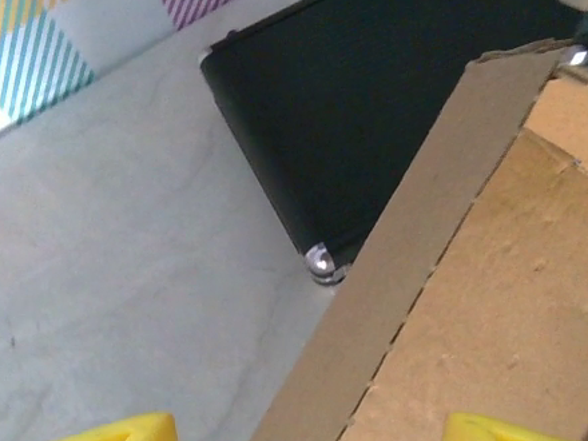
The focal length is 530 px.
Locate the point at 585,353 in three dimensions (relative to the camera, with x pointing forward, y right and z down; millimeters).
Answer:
(177, 102, 46)

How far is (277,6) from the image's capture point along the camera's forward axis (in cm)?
50.3

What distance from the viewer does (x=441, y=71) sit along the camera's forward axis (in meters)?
0.372

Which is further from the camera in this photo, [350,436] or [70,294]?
[70,294]

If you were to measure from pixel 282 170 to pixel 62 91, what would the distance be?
0.265 metres

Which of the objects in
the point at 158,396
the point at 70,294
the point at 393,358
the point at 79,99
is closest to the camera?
the point at 393,358

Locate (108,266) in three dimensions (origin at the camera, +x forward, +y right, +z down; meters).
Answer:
(0.426, -0.149, 0.037)

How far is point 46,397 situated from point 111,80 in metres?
0.285

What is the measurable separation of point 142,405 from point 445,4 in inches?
14.62

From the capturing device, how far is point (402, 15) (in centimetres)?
39.6

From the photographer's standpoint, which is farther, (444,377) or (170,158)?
(170,158)

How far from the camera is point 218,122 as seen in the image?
46.4cm

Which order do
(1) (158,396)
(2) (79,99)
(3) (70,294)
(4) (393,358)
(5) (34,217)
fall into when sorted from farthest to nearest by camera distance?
(2) (79,99) > (5) (34,217) > (3) (70,294) > (1) (158,396) > (4) (393,358)

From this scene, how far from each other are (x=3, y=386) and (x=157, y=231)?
16.6 centimetres

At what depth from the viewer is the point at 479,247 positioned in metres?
0.152

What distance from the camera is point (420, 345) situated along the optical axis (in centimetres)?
15.5

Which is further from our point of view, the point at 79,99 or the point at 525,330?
the point at 79,99

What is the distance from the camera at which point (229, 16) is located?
1.664 feet

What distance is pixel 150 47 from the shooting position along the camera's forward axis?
0.512 meters

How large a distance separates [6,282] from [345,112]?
30.8 cm

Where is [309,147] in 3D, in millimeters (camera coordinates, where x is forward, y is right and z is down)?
(364, 11, -50)

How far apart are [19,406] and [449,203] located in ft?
1.292

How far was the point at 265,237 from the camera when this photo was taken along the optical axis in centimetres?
41.5
